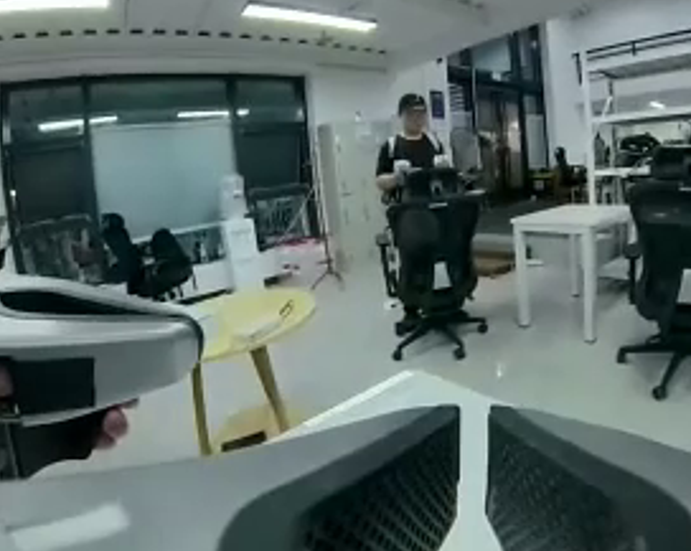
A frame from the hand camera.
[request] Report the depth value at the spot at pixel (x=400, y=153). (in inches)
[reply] 99.2 inches.
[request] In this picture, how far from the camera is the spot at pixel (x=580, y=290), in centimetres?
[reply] 274.6 centimetres.
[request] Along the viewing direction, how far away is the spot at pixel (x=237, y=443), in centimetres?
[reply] 145.9 centimetres.
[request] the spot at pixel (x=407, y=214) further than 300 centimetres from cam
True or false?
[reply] False.
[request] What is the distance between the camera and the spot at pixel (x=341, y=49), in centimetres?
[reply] 480.1 centimetres.
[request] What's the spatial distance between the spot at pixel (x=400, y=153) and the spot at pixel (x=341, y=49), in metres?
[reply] 3.216 metres.
